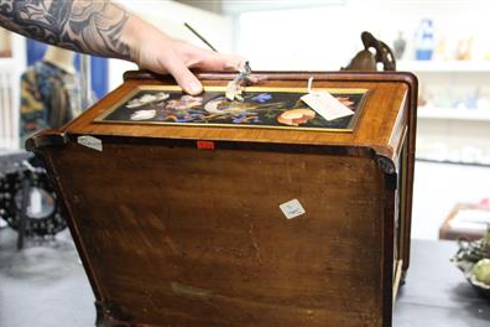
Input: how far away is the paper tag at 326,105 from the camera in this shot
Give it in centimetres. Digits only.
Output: 102.0
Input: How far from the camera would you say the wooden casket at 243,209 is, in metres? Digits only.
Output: 1.022
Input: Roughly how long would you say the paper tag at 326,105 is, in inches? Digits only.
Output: 2.4
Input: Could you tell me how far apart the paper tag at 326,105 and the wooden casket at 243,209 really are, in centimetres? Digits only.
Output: 15.9
